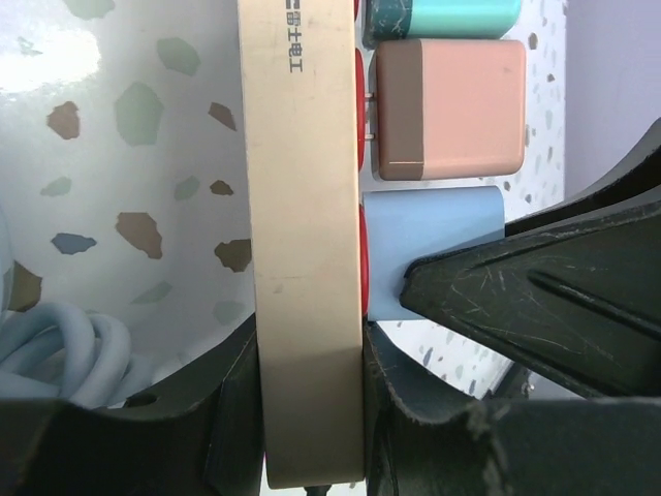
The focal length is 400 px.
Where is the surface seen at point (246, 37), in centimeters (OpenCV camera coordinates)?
(-2.1, -5.0, 9.3)

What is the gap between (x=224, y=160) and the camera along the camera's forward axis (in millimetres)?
161

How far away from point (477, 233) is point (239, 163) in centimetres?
10.0

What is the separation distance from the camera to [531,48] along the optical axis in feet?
1.16

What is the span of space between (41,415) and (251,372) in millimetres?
69

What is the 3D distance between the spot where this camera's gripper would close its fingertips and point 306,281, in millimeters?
49

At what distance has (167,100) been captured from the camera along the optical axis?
0.14 meters

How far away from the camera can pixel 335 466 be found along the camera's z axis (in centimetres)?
10.8

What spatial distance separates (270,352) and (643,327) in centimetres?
9.9

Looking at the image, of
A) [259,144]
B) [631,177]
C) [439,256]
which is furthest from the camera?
[631,177]

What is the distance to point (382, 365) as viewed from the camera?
0.09 meters

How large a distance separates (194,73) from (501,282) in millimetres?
128

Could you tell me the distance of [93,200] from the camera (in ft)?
0.43

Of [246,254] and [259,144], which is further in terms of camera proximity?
[246,254]

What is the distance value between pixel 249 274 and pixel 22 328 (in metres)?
0.08

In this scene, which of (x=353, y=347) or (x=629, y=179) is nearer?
(x=353, y=347)

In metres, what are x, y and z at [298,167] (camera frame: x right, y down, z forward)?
(-0.009, -0.020, 0.098)

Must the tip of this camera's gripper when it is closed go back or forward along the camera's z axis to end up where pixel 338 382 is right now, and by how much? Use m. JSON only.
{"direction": "back", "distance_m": 0.042}

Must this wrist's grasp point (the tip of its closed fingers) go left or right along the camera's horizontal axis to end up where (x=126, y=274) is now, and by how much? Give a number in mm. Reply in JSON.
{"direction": "left", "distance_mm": 66}

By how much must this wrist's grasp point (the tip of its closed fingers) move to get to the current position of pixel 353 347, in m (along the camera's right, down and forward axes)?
(0.013, 0.001, -0.042)

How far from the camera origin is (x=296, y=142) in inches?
3.84

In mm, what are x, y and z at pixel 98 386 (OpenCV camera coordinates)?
(-71, 40, 118)

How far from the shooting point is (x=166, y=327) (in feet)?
0.51

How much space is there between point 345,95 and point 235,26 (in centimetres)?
8.7

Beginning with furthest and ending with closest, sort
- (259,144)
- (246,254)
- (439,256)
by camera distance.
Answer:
(246,254)
(439,256)
(259,144)

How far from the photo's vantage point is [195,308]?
0.16 m

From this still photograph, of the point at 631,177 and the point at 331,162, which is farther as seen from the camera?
the point at 631,177
